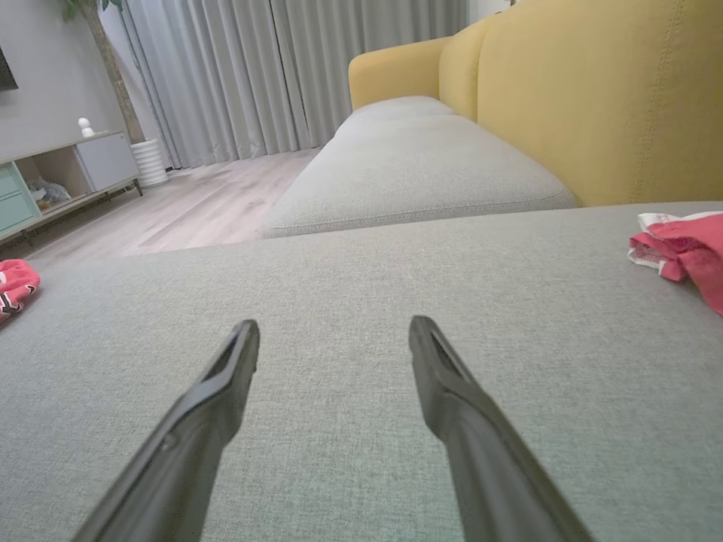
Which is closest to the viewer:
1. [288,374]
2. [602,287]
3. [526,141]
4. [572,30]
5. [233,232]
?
[288,374]

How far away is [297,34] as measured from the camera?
3380 millimetres

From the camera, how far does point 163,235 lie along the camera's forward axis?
191.3cm

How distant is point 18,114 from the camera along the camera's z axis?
7.431ft

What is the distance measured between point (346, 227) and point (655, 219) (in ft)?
1.427

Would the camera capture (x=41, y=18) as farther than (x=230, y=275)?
Yes

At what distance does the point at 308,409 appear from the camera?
0.210 metres

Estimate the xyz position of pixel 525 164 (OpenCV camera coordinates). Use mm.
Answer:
(304, -198, 737)

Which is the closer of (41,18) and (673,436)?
(673,436)

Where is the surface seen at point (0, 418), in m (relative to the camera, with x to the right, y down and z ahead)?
(-0.262, 0.106, 0.234)

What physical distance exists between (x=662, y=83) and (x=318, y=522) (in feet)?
2.073

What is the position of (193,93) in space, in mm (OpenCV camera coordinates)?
(-1640, -1730, 3614)

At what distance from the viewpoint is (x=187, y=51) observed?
346.1 centimetres

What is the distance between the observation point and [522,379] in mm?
211

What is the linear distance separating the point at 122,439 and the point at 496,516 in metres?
0.231

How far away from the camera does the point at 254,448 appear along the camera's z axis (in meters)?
0.192

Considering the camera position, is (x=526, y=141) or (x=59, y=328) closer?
(x=59, y=328)

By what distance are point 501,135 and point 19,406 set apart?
4.140 feet

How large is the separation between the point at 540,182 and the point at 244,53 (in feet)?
11.892

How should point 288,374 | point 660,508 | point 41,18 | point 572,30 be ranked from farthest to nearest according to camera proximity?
point 41,18
point 572,30
point 288,374
point 660,508

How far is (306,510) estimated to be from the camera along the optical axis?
0.163 metres

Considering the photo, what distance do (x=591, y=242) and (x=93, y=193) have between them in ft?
9.730

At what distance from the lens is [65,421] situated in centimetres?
22.3
